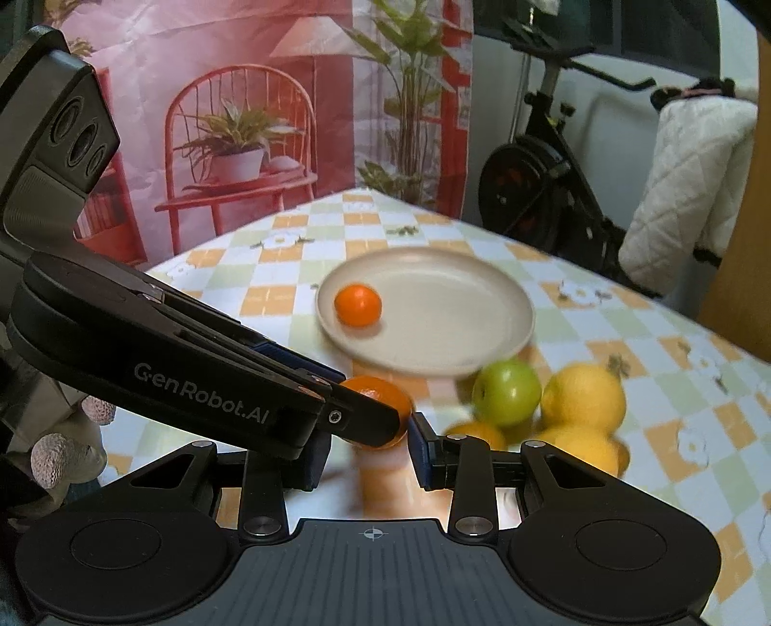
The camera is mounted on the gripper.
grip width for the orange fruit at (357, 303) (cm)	4.1
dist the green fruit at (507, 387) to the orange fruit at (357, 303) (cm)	14.2
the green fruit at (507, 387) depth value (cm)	21.6
